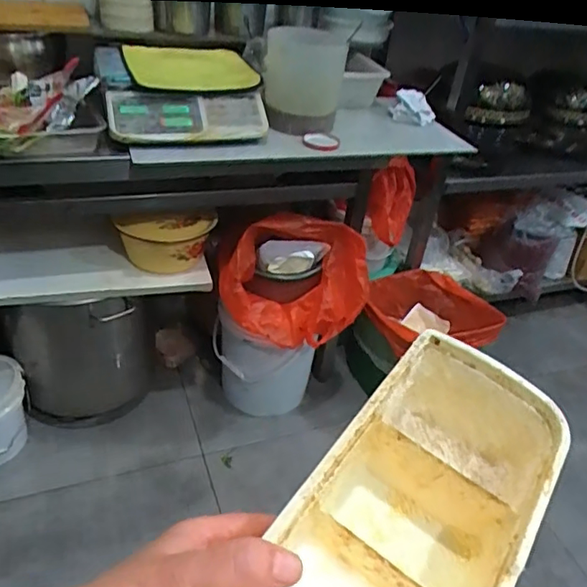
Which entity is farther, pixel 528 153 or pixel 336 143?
pixel 528 153

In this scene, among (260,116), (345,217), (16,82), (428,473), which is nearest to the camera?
(428,473)

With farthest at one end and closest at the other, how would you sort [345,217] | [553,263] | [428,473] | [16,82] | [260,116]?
[553,263] → [345,217] → [16,82] → [260,116] → [428,473]

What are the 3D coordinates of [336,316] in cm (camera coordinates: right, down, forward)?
(10.7, 5.7, 135.5)

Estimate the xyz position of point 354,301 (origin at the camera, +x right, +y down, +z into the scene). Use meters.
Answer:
(0.151, 0.019, 1.361)

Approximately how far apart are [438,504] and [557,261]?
1.730m

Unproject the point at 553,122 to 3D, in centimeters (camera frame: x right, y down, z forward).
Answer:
(75.9, -49.9, 161.0)

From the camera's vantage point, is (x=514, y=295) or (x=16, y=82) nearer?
(x=16, y=82)

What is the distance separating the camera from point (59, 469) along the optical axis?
1.456m

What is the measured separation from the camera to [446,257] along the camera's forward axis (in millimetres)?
1748

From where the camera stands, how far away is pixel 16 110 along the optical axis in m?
1.023

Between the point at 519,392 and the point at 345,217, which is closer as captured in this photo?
the point at 519,392

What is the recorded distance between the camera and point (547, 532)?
1.373 m

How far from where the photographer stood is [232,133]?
1062 mm

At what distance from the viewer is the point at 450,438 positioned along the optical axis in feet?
1.270

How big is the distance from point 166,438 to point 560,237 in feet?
4.584

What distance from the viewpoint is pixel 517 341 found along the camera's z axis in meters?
1.916

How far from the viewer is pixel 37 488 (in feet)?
4.550

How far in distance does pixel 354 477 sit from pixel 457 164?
1297 mm

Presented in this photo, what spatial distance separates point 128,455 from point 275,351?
0.490m

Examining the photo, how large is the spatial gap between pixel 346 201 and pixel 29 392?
98.3 cm

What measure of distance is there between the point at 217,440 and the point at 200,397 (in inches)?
5.61

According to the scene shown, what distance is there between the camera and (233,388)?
1587 millimetres
